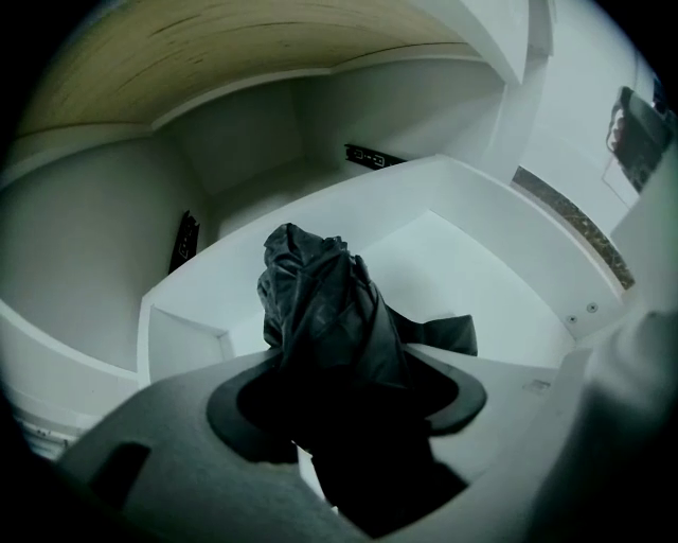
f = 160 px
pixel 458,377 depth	0.058 meters
